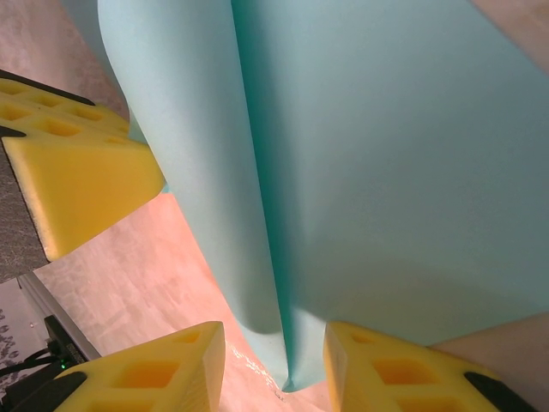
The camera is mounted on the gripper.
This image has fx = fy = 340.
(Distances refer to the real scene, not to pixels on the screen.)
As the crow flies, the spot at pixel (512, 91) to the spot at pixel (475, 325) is 4.3cm.
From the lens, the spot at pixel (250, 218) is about 9.0cm away.
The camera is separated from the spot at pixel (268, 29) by 7.7cm.
